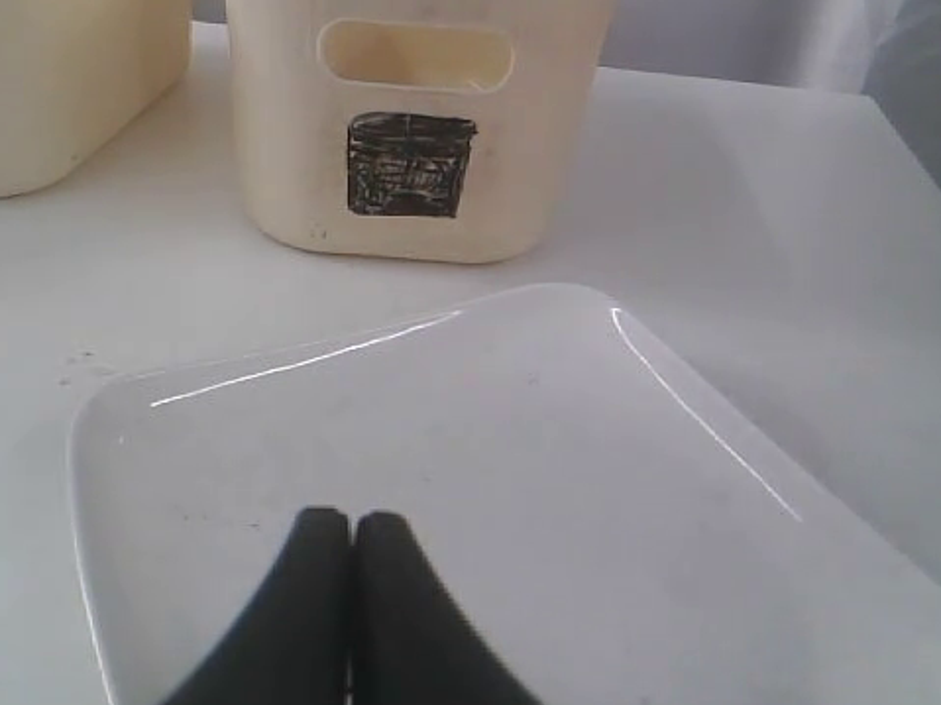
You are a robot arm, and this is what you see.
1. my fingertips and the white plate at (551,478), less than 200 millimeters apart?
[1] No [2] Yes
1
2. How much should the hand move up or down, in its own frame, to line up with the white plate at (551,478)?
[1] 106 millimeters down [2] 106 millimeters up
1
